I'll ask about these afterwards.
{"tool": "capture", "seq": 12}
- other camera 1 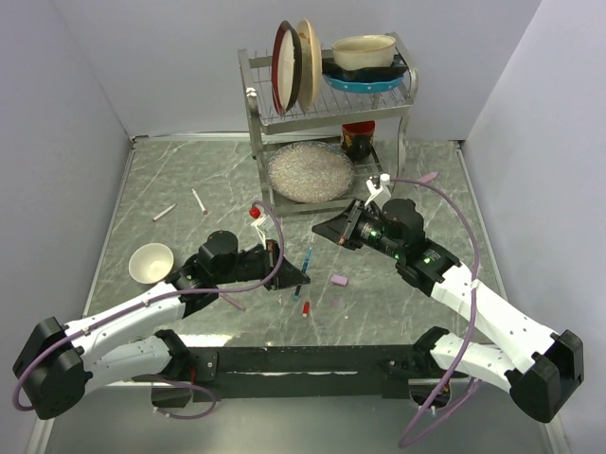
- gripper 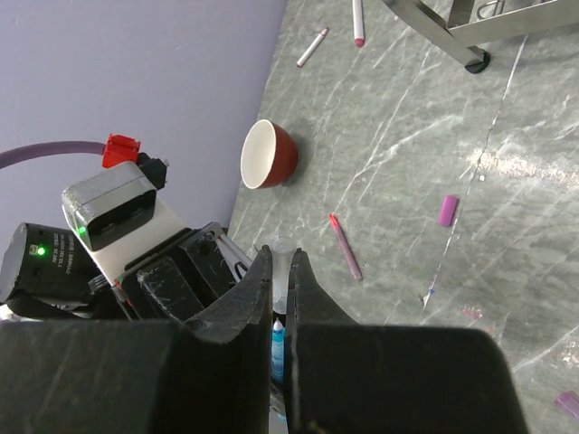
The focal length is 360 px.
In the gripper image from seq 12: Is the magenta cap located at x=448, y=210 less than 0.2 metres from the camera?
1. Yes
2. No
2.
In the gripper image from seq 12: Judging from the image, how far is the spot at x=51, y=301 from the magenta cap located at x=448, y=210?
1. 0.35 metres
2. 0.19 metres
1.
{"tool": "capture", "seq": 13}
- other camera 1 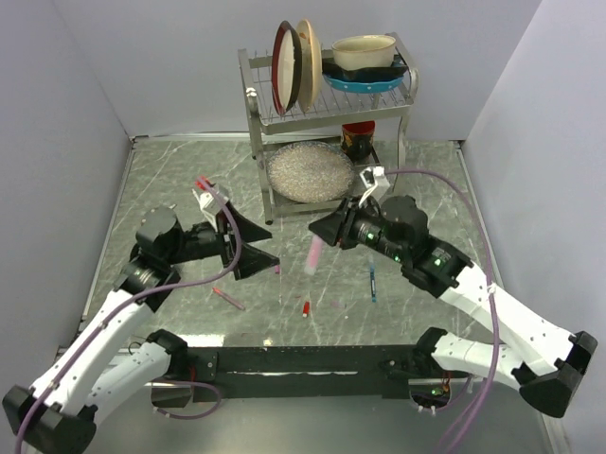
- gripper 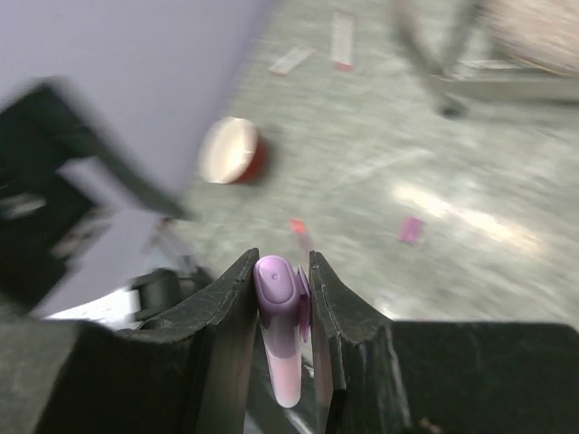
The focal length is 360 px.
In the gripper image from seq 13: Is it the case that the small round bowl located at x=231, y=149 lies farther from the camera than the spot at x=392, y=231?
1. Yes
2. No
1.
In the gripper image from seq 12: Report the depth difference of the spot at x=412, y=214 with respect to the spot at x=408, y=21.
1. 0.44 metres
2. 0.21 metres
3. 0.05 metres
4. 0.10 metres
4.
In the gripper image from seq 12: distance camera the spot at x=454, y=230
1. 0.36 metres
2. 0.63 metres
1.
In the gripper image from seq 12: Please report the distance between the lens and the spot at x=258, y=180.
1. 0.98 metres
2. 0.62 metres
2.
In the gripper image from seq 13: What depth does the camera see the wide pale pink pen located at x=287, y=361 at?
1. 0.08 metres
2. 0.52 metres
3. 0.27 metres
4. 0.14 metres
4.
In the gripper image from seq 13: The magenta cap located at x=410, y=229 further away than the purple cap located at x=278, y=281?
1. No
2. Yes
2.
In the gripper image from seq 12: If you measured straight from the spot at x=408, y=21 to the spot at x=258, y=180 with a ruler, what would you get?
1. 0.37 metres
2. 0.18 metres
1.
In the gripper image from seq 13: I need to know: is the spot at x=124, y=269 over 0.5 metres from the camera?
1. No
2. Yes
2.
